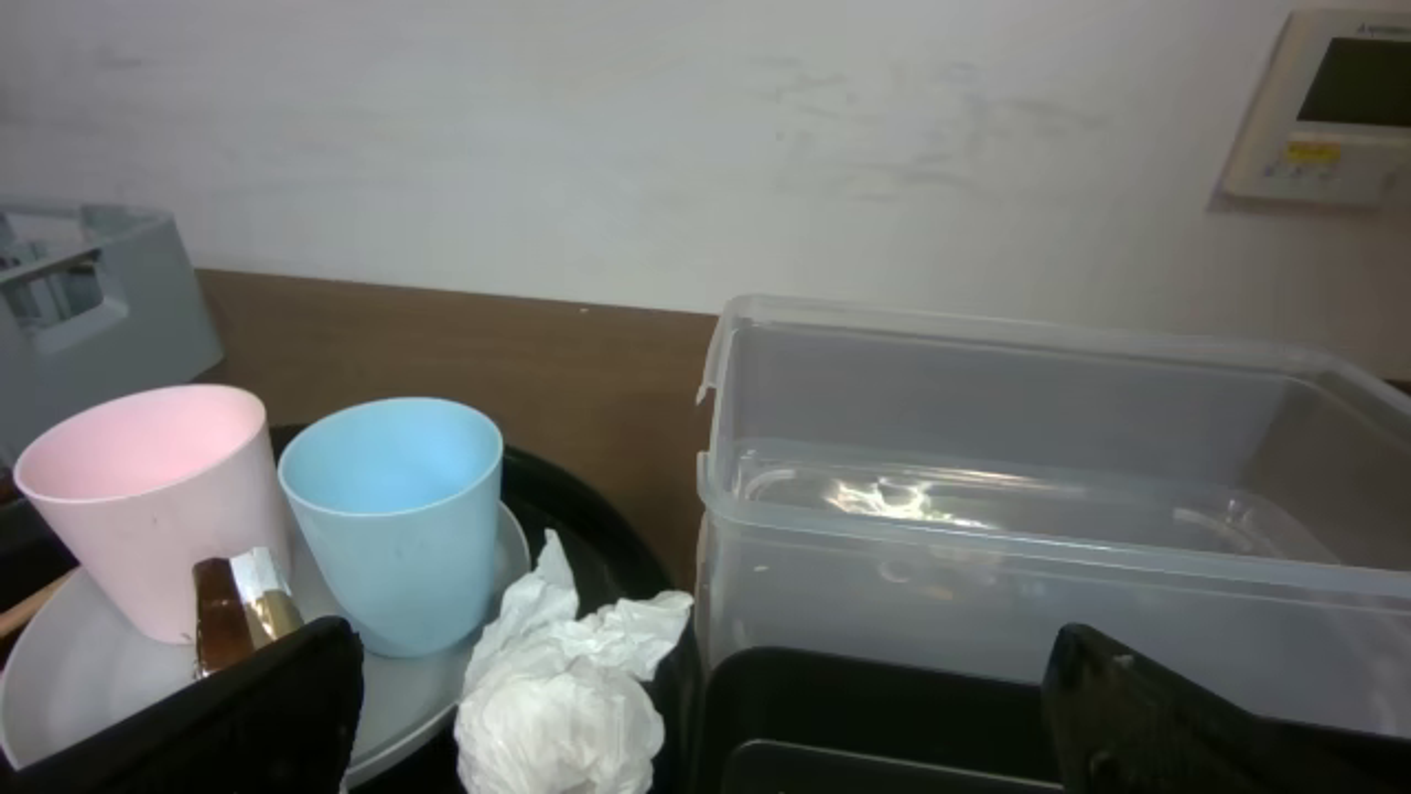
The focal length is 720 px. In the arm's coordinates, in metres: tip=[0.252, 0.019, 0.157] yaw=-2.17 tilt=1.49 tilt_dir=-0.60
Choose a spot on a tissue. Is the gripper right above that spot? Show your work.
Tissue: at (556, 717)
Spot straight below the gripper: below the image
Gap right in the image: about -0.039 m
Gap up in the image: about 0.080 m
Image right, in the arm's axes = (cos(yaw), sin(yaw)) = (cos(-2.17), sin(-2.17)) = (-0.564, -0.826)
Image up, in the arm's axes = (-sin(yaw), cos(yaw)) = (0.826, -0.564)
Move = gap right * image right + gap up * image up = -0.039 * (-0.564, -0.826) + 0.080 * (0.826, -0.564) = (0.088, -0.013) m
Goal = tip + move = (0.252, 0.019) + (0.088, -0.013) = (0.340, 0.006) m
Length of the move = sqrt(0.088^2 + (-0.013)^2) = 0.089 m
Lined up (within 0.02 m)? 0.089 >= 0.02, so no
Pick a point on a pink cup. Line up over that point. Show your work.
Pink cup: at (155, 499)
Spot straight below the gripper: below the image
Gap right in the image: about -0.180 m
Gap up in the image: about 0.123 m
Image right, in the arm's axes = (cos(yaw), sin(yaw)) = (cos(-2.17), sin(-2.17)) = (-0.564, -0.826)
Image up, in the arm's axes = (-sin(yaw), cos(yaw)) = (0.826, -0.564)
Move = gap right * image right + gap up * image up = -0.180 * (-0.564, -0.826) + 0.123 * (0.826, -0.564) = (0.203, 0.079) m
Goal = tip + move = (0.252, 0.019) + (0.203, 0.079) = (0.455, 0.098) m
Length of the move = sqrt(0.203^2 + 0.079^2) = 0.218 m
Lined up already (within 0.02 m)? 0.218 >= 0.02, so no
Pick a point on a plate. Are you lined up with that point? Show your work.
Plate: at (91, 671)
Spot straight below the gripper: below the image
Gap right in the image: about -0.222 m
Gap up in the image: about 0.116 m
Image right, in the arm's axes = (cos(yaw), sin(yaw)) = (cos(-2.17), sin(-2.17)) = (-0.564, -0.826)
Image up, in the arm's axes = (-sin(yaw), cos(yaw)) = (0.826, -0.564)
Move = gap right * image right + gap up * image up = -0.222 * (-0.564, -0.826) + 0.116 * (0.826, -0.564) = (0.221, 0.118) m
Goal = tip + move = (0.252, 0.019) + (0.221, 0.118) = (0.473, 0.137) m
Length of the move = sqrt(0.221^2 + 0.118^2) = 0.251 m
Lined up (within 0.02 m)? 0.251 >= 0.02, so no
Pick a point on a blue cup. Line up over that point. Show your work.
Blue cup: at (389, 470)
Spot straight below the gripper: below the image
Gap right in the image: about -0.123 m
Gap up in the image: about 0.173 m
Image right, in the arm's axes = (cos(yaw), sin(yaw)) = (cos(-2.17), sin(-2.17)) = (-0.564, -0.826)
Image up, in the arm's axes = (-sin(yaw), cos(yaw)) = (0.826, -0.564)
Move = gap right * image right + gap up * image up = -0.123 * (-0.564, -0.826) + 0.173 * (0.826, -0.564) = (0.212, 0.004) m
Goal = tip + move = (0.252, 0.019) + (0.212, 0.004) = (0.464, 0.023) m
Length of the move = sqrt(0.212^2 + 0.004^2) = 0.212 m
Lined up already (within 0.02 m)? 0.212 >= 0.02, so no
